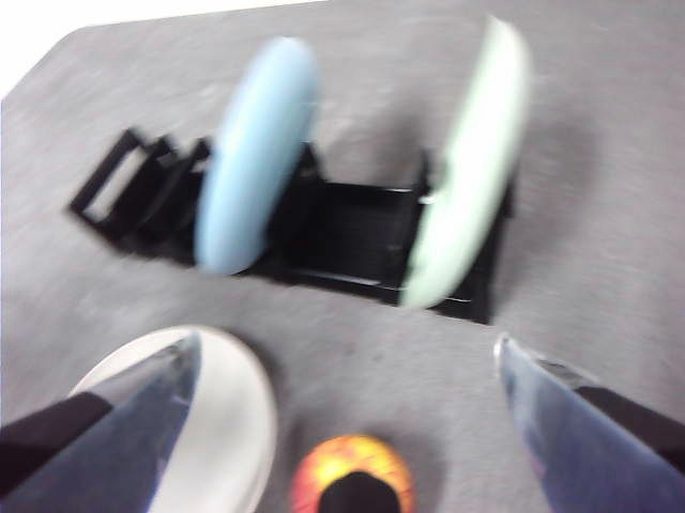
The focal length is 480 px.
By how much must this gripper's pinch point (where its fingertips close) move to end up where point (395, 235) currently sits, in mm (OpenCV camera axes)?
(33, -40, 218)

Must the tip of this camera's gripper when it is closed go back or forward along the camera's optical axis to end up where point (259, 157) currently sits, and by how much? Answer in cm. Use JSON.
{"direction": "forward", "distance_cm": 17.3}

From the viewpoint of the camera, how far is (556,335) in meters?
0.354

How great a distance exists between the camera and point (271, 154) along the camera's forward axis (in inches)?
12.59

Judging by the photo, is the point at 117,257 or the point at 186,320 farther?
the point at 117,257

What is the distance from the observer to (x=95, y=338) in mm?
468

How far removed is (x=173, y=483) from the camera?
36.3 cm

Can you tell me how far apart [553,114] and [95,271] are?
0.499m

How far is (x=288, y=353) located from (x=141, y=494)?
30.4cm

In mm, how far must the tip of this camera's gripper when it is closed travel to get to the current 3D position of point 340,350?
264

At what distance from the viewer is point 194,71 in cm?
70.3

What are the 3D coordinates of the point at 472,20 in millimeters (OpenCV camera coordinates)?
(149, -288, 594)

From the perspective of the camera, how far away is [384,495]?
0.271 metres

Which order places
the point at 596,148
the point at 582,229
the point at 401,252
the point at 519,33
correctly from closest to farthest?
the point at 401,252, the point at 582,229, the point at 596,148, the point at 519,33

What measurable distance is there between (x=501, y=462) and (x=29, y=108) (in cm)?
85.2

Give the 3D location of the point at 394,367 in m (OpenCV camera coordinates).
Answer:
(0.034, 0.087, 0.373)

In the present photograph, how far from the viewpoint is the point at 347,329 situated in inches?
15.83

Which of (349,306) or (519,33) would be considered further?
(519,33)

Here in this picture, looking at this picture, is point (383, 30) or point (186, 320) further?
point (383, 30)

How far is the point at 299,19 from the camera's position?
2.315ft

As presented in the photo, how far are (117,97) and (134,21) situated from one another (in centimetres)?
23.1

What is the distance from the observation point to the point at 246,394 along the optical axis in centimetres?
38.4

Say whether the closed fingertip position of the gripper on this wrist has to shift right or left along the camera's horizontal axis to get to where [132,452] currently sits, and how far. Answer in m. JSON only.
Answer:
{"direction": "left", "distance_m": 0.043}

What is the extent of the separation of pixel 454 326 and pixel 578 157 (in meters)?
0.198

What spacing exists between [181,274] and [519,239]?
0.324m

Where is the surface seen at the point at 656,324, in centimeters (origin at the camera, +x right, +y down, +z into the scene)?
(21.3, 4.8, 33.9)

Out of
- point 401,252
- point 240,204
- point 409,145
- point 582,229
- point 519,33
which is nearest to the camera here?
point 240,204
